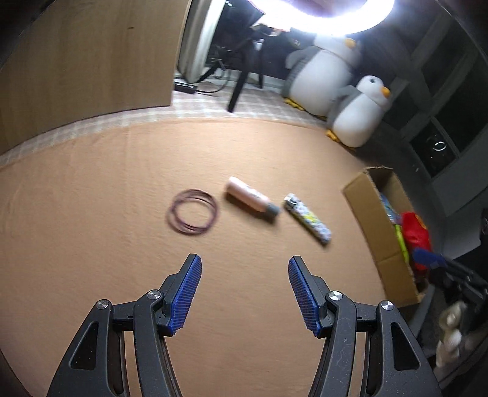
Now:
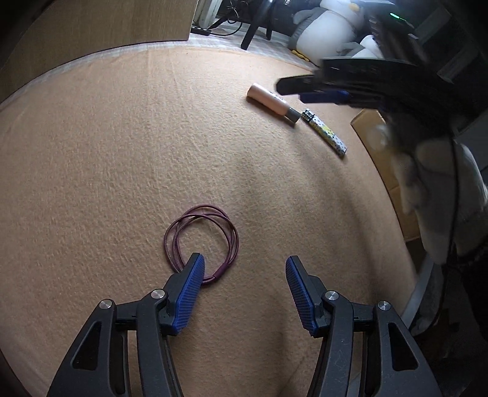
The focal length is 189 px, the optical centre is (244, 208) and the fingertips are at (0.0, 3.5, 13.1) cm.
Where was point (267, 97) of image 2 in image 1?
[245, 195]
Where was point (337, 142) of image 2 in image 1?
[321, 231]
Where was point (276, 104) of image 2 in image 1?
[254, 202]
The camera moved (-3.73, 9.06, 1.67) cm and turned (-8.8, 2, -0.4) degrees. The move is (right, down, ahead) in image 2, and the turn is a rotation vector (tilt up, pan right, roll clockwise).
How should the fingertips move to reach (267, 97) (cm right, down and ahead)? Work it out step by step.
In image 1: (245, 195)
Lens distortion: too large to triangulate
Depth by eye ≈ 21.0 cm
Right of the camera ≈ 2.9 cm
Down from the camera ≈ -14.1 cm
Offset = (right, down, depth) - fingertips = (2.9, -14.1, 21.0) - (0.0, 3.5, 13.1) = (2.9, -17.6, 7.9) cm
If I closed now, would that point be between the fingertips? no
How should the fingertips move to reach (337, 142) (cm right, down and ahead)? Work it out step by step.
In image 1: (321, 231)
Lens distortion: too large to triangulate
Depth by eye ≈ 24.2 cm
Right of the camera ≈ 13.7 cm
Down from the camera ≈ -9.6 cm
Offset = (right, down, depth) - fingertips = (13.7, -9.6, 24.2) - (0.0, 3.5, 13.1) = (13.7, -13.1, 11.1) cm
If I closed now, would that point be between the fingertips? no
